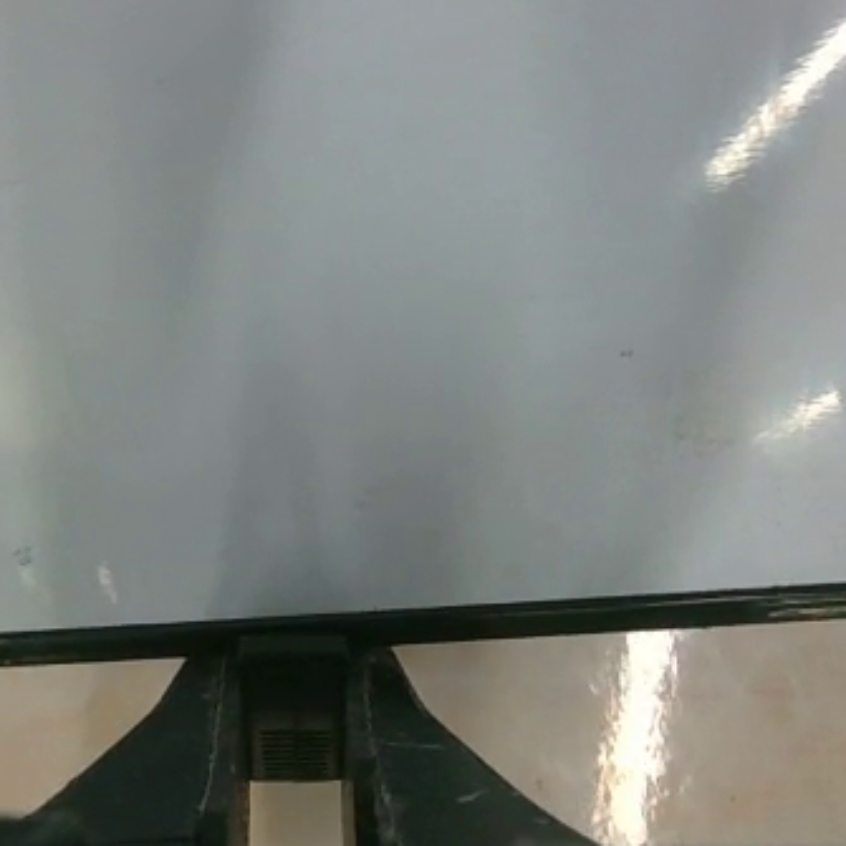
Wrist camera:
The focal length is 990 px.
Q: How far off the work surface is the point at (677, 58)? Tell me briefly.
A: It's 0.000 metres up.
